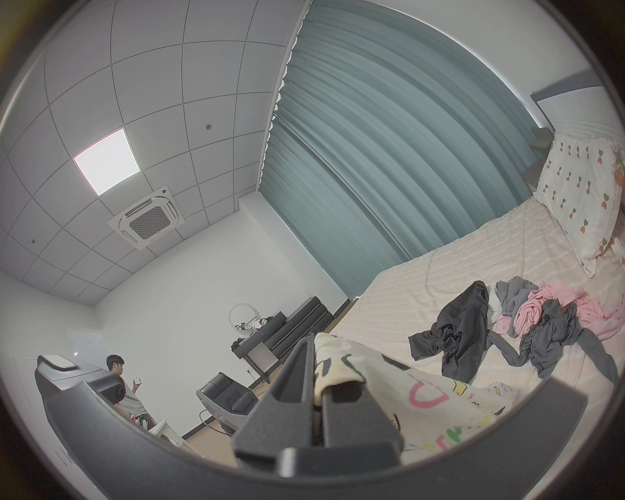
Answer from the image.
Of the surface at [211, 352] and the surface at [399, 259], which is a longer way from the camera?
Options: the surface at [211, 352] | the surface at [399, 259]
the surface at [211, 352]
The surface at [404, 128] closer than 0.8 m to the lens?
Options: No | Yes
No
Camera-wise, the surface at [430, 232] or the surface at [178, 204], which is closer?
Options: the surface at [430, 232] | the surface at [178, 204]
the surface at [430, 232]
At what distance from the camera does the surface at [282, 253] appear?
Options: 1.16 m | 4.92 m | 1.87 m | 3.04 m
3.04 m
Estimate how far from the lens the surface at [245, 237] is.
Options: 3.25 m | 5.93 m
3.25 m
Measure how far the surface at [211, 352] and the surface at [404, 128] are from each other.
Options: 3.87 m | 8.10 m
3.87 m
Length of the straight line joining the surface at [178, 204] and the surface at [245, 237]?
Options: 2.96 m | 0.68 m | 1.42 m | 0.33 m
1.42 m
